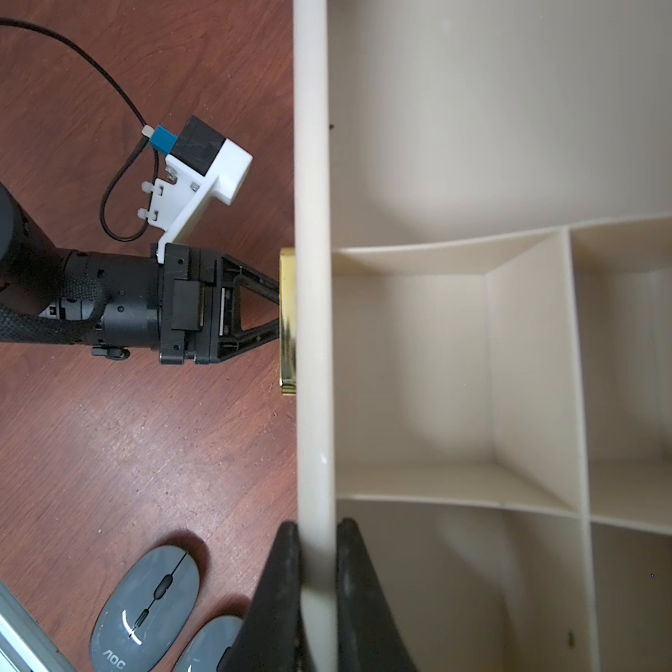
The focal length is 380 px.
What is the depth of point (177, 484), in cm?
33.2
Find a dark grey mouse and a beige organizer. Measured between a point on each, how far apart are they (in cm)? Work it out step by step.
Dark grey mouse: at (152, 600), depth ≈ 30.7 cm
Beige organizer: at (488, 316), depth ≈ 13.2 cm
Gap in the image plane ≈ 28.9 cm
Depth gap = 30.7 - 13.2 = 17.5 cm
Straight-line distance = √(gap in the image plane² + depth gap²) = √(28.9² + 17.5²) = 33.8 cm
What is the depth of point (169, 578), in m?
0.308
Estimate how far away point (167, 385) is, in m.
0.337
